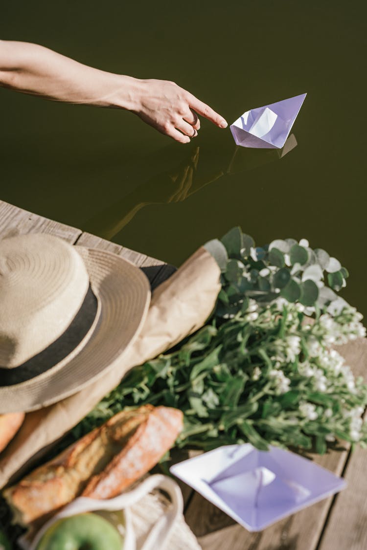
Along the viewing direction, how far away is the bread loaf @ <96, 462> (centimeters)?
Roughly 117.6 centimeters
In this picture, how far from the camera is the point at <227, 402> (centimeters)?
Roughly 124.3 centimeters
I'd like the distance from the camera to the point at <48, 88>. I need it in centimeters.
Roughly 171.1 centimeters
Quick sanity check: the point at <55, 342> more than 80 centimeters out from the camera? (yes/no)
Yes
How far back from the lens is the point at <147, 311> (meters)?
Roughly 1.292 meters
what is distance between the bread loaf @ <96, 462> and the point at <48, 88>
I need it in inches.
Roughly 32.1 inches
